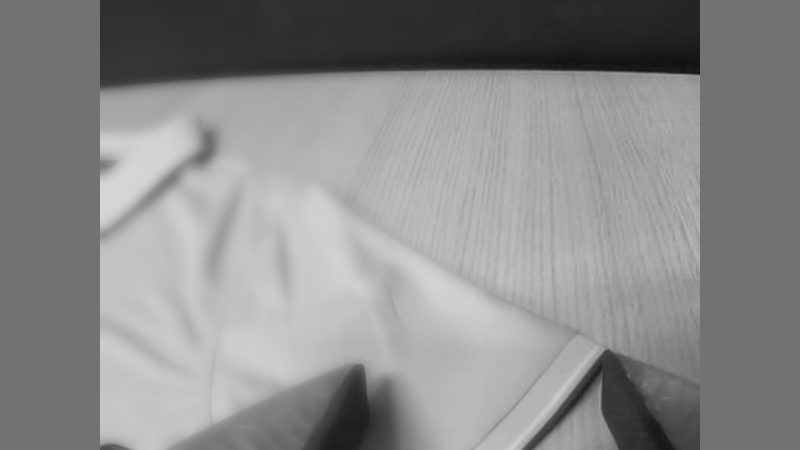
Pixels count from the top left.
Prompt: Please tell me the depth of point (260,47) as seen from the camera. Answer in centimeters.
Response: 38.0 cm

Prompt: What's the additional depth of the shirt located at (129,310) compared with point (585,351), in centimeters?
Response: 5.4 cm

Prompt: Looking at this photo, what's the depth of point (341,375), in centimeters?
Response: 14.6 cm

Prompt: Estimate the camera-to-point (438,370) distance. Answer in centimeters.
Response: 16.6 cm

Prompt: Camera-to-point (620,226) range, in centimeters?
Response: 20.4 cm

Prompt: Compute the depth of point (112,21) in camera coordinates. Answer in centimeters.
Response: 36.8 cm

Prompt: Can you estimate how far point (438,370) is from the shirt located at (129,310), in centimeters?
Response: 15.7 cm

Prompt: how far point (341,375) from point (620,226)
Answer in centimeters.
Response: 14.6 cm

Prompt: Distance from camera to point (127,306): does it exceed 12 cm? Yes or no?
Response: Yes

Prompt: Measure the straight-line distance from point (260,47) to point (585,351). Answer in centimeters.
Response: 37.2 cm

